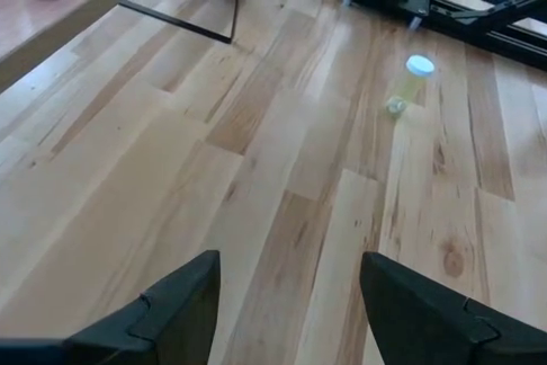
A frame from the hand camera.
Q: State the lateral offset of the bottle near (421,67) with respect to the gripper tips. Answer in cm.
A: It comes to 14.1 cm to the right.
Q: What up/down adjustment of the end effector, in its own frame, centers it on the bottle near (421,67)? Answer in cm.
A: It's 6.2 cm up in the gripper's frame.
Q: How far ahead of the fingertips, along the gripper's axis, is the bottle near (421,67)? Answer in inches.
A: 11.0 in in the pointing direction.
